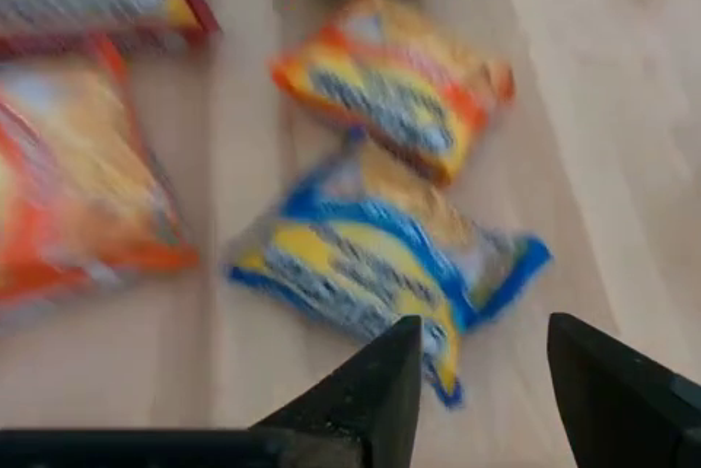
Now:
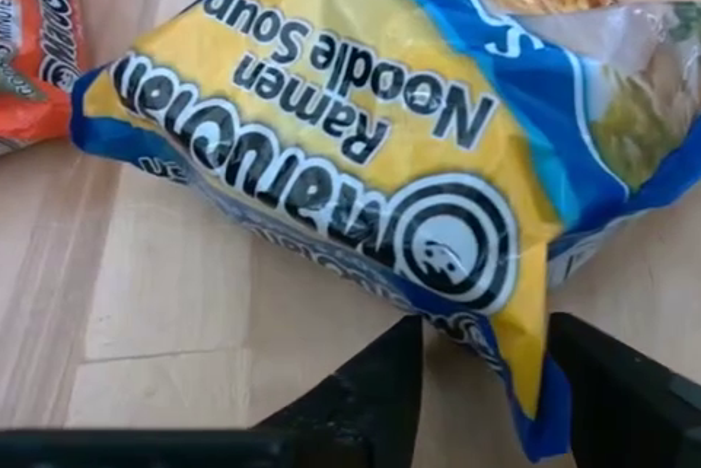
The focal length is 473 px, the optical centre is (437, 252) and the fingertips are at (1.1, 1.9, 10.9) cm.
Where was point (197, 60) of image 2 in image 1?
[311, 255]
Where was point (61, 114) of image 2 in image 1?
[188, 254]
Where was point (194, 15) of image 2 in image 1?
[305, 232]
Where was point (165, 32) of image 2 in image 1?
[290, 238]
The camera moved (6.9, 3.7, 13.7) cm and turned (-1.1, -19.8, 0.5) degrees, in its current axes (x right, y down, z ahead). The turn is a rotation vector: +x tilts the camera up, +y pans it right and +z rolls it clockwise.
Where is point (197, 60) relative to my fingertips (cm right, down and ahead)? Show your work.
Same point in image 1: (311, 255)
Lens distortion: small
Corrected for the turn = (311, 255) rotated by (1.1, 19.8, -0.5) degrees = (477, 246)
Shift in x = 477 - 197 = 280 px
Pixels from centre = 477 - 437 = 40 px
Depth = (focal length · move right - pixels from centre · move ahead) / shift = (473 · 6.9 - 40 · 13.7) / 280 = (3263.7 - 548) / 280 = 2715.7 / 280 = 9.7 cm
Right of the camera = (x - centre x) · depth / focal length = (197 - 437) · 9.7 / 473 = -4.9 cm
Down from the camera = (y - centre y) · depth / focal length = (60 - 252) · 9.7 / 473 = -3.9 cm
Offset = (right, down, depth) - fingertips = (-4.9, -3.9, 9.7) - (1.1, 1.9, 10.9) = (-6.0, -5.8, -1.2) cm
Would closing now pinch that exact spot? no
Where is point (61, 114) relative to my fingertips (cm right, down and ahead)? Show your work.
Same point in image 1: (188, 254)
Lens distortion: small
Corrected for the turn = (188, 254) rotated by (1.1, 19.8, -0.5) degrees = (371, 246)
Shift in x = 371 - 61 = 310 px
Pixels from centre = 371 - 437 = -66 px
Depth = (focal length · move right - pixels from centre · move ahead) / shift = (473 · 6.9 - (-66) · 13.7) / 310 = (3263.7 - (-904.2)) / 310 = 4167.9 / 310 = 13.4 cm
Right of the camera ≈ -10.8 cm
Down from the camera ≈ -4.0 cm
Offset = (right, down, depth) - fingertips = (-10.8, -4.0, 13.4) - (1.1, 1.9, 10.9) = (-11.9, -5.9, 2.5) cm
Would closing now pinch that exact spot? no
